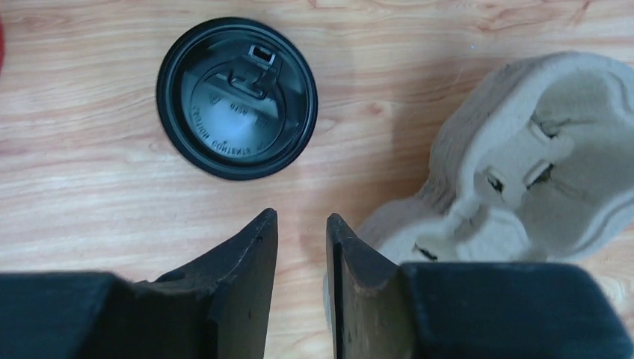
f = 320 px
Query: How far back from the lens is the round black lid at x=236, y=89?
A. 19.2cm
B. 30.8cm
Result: A.
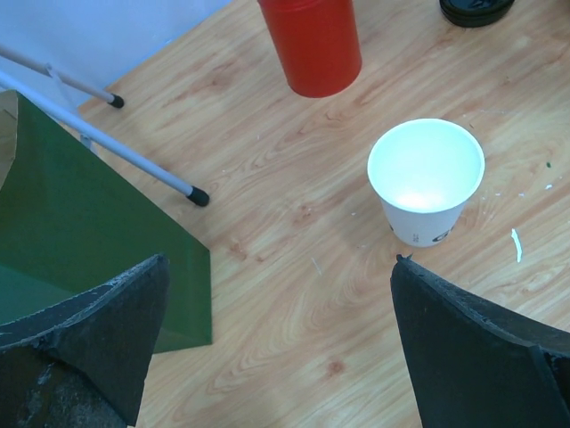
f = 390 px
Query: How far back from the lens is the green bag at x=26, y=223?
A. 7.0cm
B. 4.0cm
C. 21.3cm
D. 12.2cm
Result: C.
